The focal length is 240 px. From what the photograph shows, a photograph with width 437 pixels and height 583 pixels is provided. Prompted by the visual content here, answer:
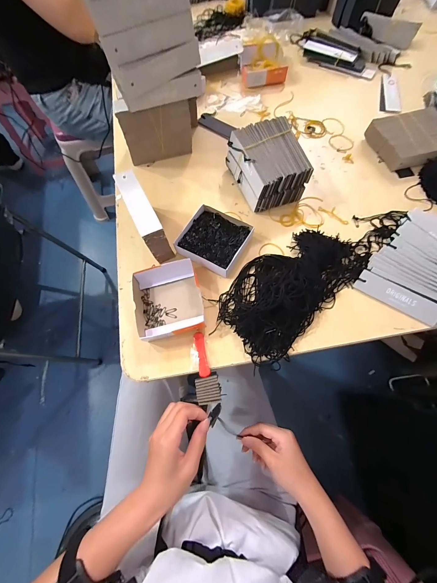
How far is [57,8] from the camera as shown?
56.9 centimetres

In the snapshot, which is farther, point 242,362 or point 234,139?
point 234,139

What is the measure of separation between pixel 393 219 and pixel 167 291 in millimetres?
413

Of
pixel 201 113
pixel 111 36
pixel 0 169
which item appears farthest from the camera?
pixel 0 169

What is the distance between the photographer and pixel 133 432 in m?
0.46

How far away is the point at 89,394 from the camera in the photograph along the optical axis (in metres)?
1.02

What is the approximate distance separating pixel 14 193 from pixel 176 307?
4.967 ft

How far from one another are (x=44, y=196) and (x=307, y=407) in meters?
1.74

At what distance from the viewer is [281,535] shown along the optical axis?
0.36m

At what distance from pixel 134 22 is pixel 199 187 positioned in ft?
0.76

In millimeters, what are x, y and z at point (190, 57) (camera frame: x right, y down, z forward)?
(-44, -359, 379)

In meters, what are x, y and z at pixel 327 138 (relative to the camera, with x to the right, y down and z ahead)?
(0.228, -0.322, 0.522)

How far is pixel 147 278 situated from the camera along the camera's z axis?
0.40 meters

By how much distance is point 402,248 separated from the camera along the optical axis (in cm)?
40.0

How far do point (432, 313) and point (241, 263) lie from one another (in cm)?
29.8

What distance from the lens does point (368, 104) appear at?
56.1cm

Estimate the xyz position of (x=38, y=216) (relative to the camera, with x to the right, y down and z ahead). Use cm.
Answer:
(-101.2, -41.7, 135.8)

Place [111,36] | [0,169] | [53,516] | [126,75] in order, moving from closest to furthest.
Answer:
[111,36]
[126,75]
[53,516]
[0,169]

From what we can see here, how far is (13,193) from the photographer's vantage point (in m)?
1.32

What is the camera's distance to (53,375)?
1054mm

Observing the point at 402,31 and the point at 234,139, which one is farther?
the point at 402,31

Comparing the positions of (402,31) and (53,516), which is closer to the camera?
(402,31)

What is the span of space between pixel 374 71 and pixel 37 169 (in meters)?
1.72
